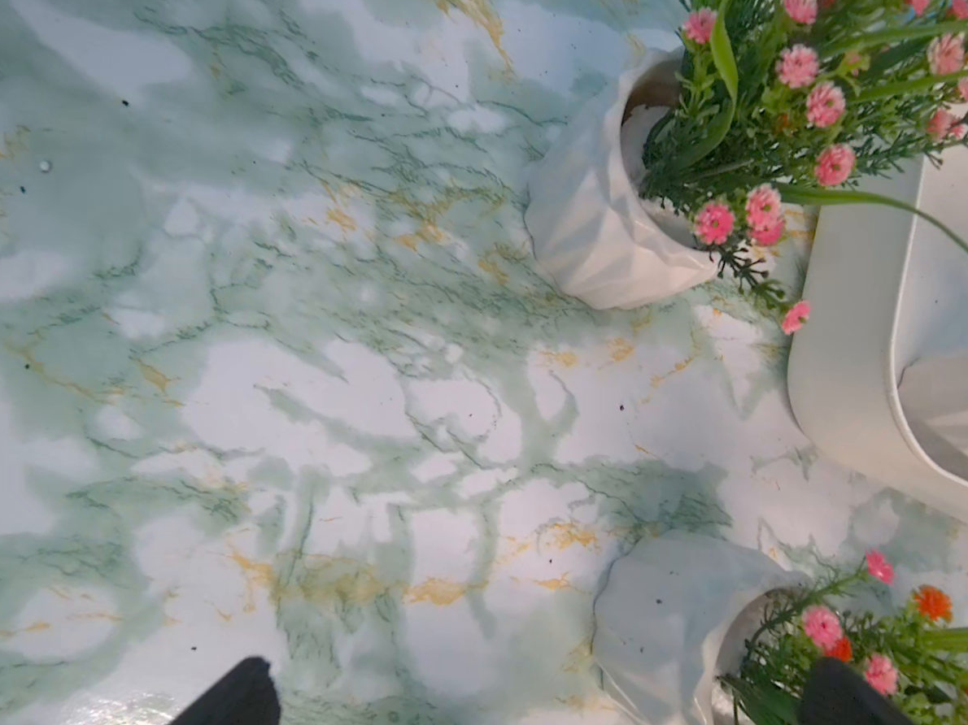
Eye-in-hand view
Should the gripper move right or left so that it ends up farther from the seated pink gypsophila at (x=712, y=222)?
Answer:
left
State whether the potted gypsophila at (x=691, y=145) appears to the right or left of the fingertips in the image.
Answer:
right
